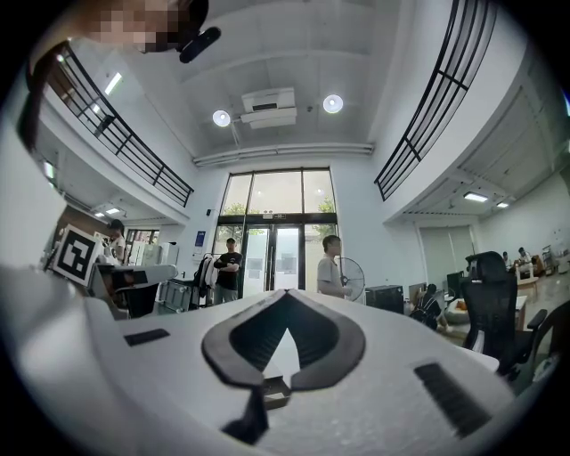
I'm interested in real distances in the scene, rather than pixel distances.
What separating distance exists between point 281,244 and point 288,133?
4067 millimetres

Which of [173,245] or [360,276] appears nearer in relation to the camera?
[360,276]

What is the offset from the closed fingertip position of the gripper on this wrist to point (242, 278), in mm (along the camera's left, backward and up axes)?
(1177, -3295, -1423)

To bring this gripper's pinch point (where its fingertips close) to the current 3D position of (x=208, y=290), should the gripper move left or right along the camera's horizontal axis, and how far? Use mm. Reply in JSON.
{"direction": "left", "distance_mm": 2094}

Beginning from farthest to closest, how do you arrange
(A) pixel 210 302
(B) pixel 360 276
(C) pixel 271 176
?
(C) pixel 271 176 > (A) pixel 210 302 > (B) pixel 360 276

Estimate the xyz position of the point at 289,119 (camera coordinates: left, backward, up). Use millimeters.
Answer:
(-111, -3424, 3142)

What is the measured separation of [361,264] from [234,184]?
4.737 metres

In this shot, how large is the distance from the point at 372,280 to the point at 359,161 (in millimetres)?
3695

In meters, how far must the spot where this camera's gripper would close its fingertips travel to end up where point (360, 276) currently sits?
2.429

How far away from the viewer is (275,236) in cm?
375.7

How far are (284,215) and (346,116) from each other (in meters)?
4.072

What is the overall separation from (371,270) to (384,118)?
4100 millimetres

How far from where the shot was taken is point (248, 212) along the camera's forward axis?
4.122m

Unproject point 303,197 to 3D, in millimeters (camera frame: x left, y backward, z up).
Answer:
(-526, -4053, 832)

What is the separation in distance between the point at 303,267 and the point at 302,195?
214.7 centimetres

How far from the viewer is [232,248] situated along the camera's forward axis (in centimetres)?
235.8

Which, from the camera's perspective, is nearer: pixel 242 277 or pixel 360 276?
pixel 360 276

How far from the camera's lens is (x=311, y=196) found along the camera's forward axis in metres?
4.051

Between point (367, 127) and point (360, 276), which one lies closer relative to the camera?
point (360, 276)

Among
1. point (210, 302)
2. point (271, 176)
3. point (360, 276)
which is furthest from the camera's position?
point (271, 176)

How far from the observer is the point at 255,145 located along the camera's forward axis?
4.525m

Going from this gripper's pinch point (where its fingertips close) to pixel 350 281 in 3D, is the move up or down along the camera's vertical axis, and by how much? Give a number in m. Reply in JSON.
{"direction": "down", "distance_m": 0.969}

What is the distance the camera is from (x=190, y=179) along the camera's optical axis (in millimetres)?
4208

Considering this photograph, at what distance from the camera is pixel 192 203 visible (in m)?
4.124

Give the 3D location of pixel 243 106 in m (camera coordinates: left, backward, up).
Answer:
(1.426, -3.507, 3.948)

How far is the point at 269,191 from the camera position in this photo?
4.343 meters

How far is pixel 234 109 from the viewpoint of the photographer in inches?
141.30
